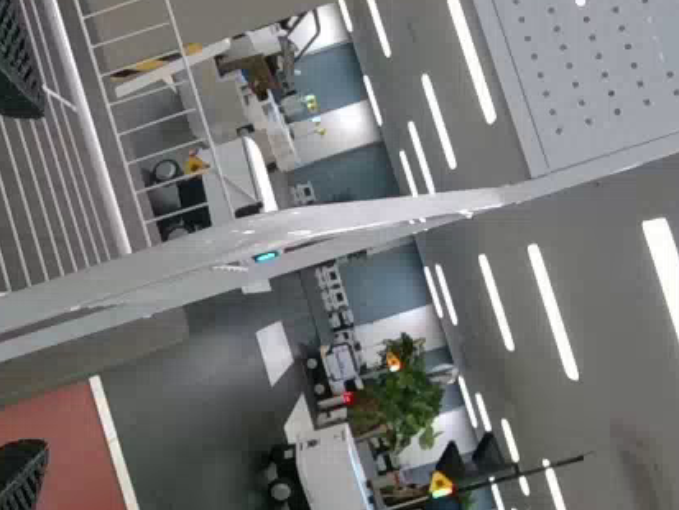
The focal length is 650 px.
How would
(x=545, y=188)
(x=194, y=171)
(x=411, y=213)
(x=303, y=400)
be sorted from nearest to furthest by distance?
1. (x=411, y=213)
2. (x=545, y=188)
3. (x=194, y=171)
4. (x=303, y=400)

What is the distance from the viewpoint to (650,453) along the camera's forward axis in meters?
4.711

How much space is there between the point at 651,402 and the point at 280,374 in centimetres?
361.9

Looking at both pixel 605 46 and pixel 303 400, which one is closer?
pixel 605 46

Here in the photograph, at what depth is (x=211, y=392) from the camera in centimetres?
424.5

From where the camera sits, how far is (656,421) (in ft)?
14.457

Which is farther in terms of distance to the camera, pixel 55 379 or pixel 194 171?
pixel 194 171

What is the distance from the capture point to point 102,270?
0.907ft

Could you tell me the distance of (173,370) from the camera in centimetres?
364.8

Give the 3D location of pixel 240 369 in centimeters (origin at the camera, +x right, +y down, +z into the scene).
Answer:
(-80.7, 93.5, 523.1)

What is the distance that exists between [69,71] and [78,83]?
1.2cm

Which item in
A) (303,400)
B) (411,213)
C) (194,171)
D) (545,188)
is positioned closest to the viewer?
(411,213)

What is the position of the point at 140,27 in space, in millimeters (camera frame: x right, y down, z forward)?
(-638, -731, 2059)

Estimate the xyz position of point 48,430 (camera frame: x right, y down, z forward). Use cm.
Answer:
(-100.6, 60.7, 216.2)

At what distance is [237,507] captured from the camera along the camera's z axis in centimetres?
393.4

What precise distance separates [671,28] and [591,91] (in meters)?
0.083

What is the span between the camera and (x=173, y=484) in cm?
308.6

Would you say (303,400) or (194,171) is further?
(303,400)

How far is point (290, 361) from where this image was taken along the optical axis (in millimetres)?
7798

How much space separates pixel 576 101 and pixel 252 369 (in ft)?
17.424

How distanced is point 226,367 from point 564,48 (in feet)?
14.706

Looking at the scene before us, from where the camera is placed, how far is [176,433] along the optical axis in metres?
3.347

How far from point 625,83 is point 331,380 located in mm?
8703
